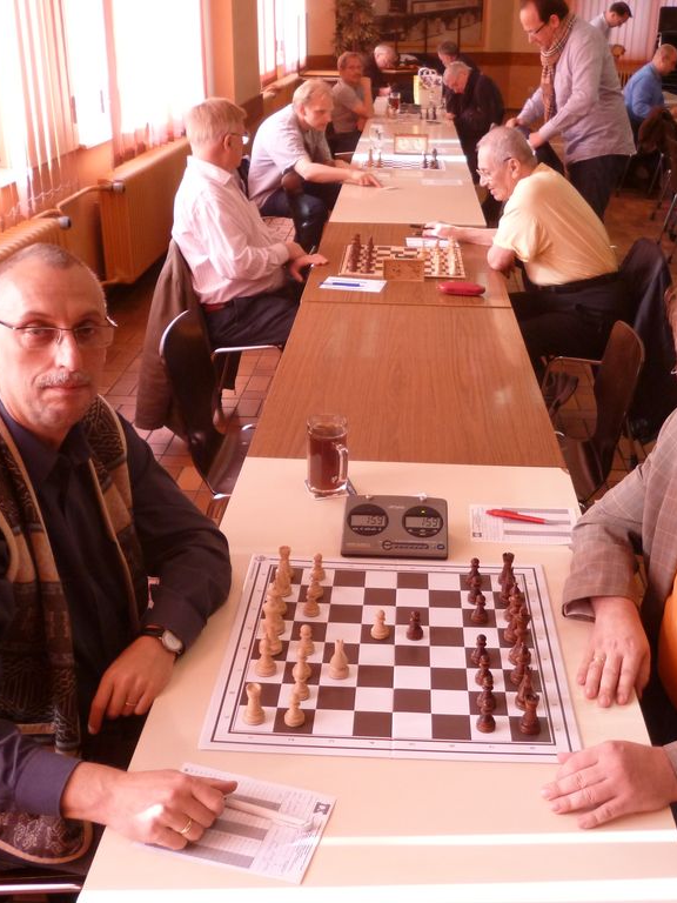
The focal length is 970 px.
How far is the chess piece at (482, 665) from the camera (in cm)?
146.2
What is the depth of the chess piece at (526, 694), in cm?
141.0
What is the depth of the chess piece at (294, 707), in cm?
140.5
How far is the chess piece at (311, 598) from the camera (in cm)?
165.4
